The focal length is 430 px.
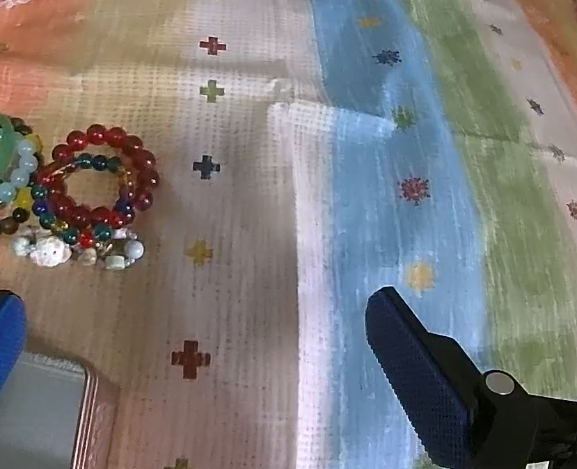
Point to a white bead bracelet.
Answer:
[58,251]

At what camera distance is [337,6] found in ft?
1.163

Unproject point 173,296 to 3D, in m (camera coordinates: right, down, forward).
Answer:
(-0.059, 0.033, 0.218)

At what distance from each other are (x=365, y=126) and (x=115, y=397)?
0.759 ft

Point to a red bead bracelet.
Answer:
(103,138)

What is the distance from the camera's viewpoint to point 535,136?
1.151 ft

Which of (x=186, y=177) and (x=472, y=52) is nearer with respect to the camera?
(x=186, y=177)

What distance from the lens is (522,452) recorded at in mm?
60

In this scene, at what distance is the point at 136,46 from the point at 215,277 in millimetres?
183

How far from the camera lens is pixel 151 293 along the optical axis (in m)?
0.217

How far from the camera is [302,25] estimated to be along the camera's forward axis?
0.328 m

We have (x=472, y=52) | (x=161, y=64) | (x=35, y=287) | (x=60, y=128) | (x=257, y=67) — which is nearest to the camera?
(x=35, y=287)

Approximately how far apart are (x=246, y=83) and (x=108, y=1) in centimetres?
15.3

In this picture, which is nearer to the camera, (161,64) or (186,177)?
(186,177)

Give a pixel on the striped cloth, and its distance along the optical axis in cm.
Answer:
[379,178], 28.1 cm

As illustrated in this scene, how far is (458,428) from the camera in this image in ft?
0.242

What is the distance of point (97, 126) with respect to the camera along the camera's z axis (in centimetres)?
24.4

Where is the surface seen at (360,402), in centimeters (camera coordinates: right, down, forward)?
(4.2, 9.1, 22.0)

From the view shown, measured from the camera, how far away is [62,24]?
27.6cm

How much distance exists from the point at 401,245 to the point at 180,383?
0.155m
